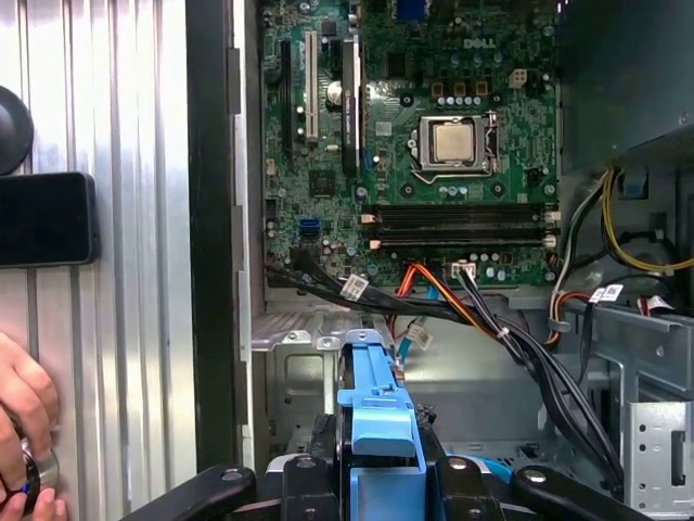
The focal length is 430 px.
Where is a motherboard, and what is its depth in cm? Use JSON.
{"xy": [410, 109], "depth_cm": 35.5}
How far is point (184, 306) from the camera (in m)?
0.377
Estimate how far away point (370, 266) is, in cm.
35.4
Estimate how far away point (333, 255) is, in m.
0.356
